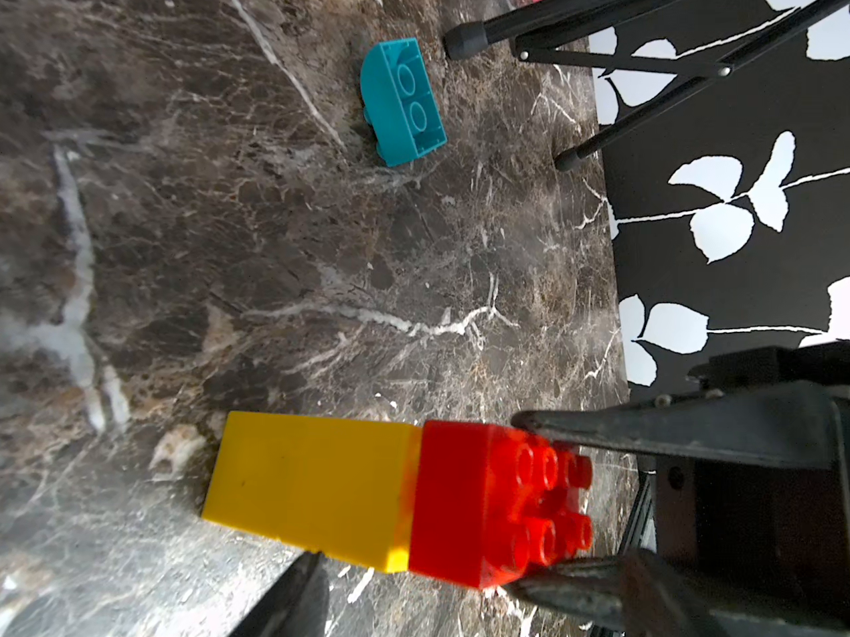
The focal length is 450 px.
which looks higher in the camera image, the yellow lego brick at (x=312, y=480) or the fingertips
the yellow lego brick at (x=312, y=480)
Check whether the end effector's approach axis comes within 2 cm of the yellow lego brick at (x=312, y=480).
no
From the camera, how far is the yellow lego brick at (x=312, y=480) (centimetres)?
approx. 12.1 cm
